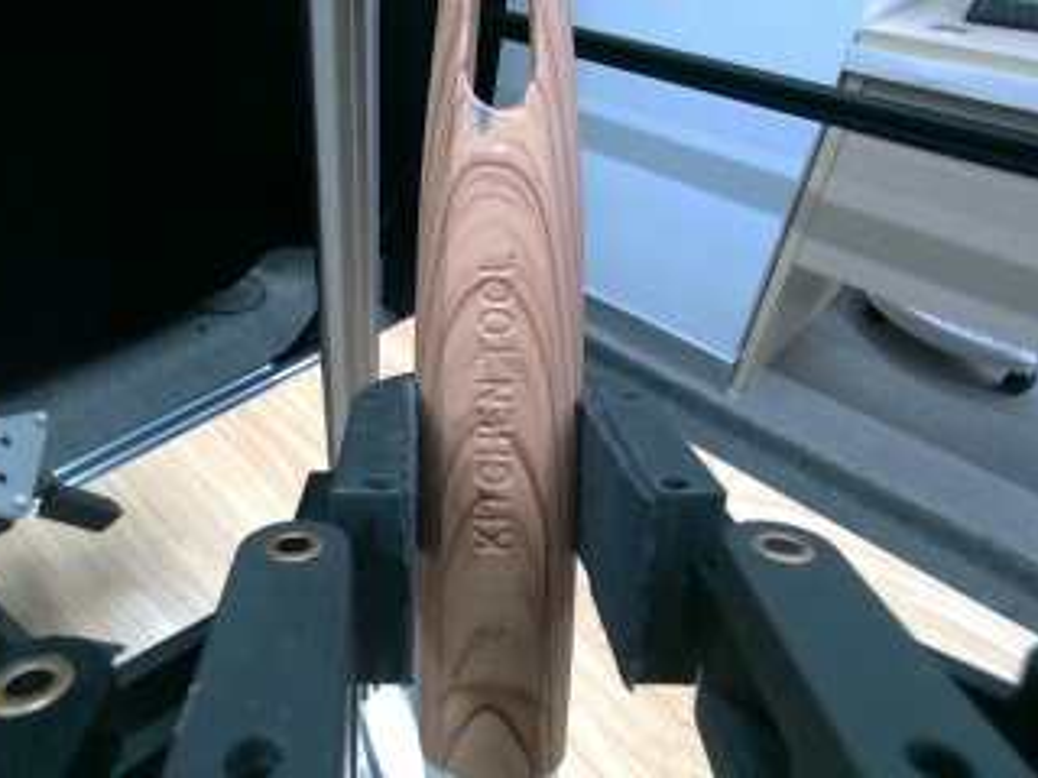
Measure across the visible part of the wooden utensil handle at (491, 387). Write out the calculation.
True size ≈ 2.2 cm
Edge pixels: (420, 387), (579, 387)
Size in the image = 579 − 420 = 159 px
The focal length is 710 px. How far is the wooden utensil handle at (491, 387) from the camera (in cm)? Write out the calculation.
Depth = focal length × true size / size in the image = 710 × 2.2 / 159 = 9.8 cm
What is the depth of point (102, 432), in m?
1.433
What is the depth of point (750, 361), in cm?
149.3
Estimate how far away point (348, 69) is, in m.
0.166
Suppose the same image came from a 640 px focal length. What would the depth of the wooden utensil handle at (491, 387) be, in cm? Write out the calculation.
Depth = focal length × true size / size in the image = 640 × 2.2 / 159 = 8.9 cm
